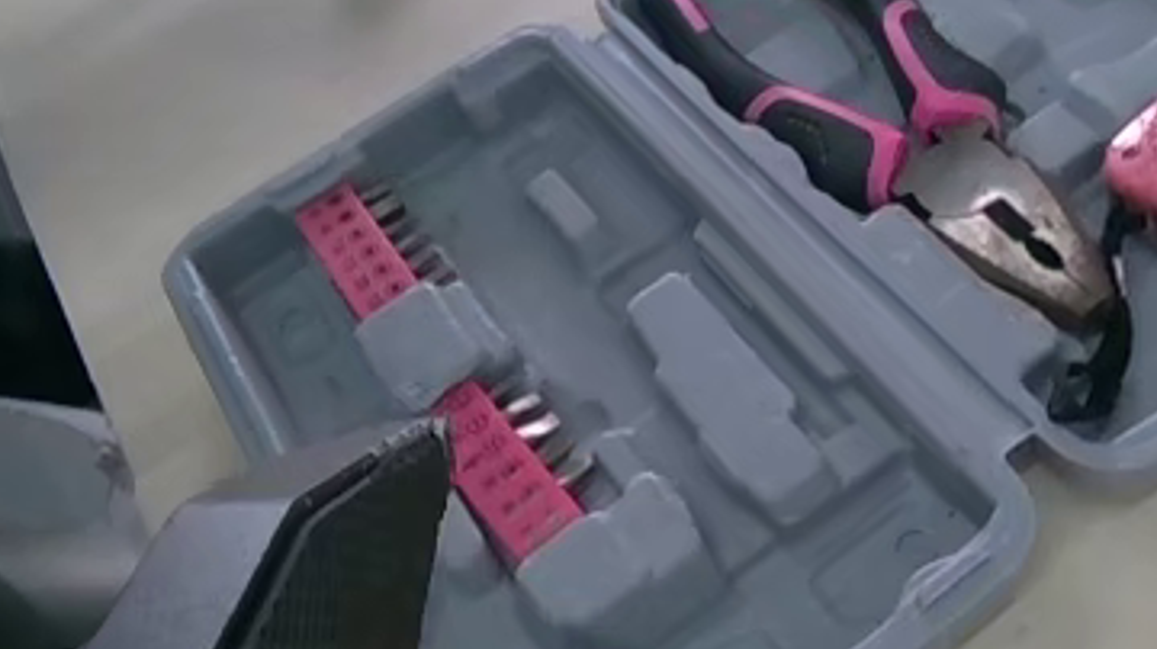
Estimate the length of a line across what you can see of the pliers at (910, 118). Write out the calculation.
True span ≈ 4.6 cm
Edge pixels: (835, 197), (969, 59)
Span in pixels = √((969 - 835)² + (197 - 59)²) = 192 px
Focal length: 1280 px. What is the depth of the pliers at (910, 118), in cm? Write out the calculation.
Distance from the camera = focal length · true span / span in pixels = 1280 · 4.6 / 192 = 30.7 cm
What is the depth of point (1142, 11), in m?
0.304
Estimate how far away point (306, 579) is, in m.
0.074
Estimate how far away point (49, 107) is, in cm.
39.8
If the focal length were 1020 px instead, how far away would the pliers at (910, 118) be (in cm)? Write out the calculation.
Distance from the camera = focal length · true span / span in pixels = 1020 · 4.6 / 192 = 24.4 cm
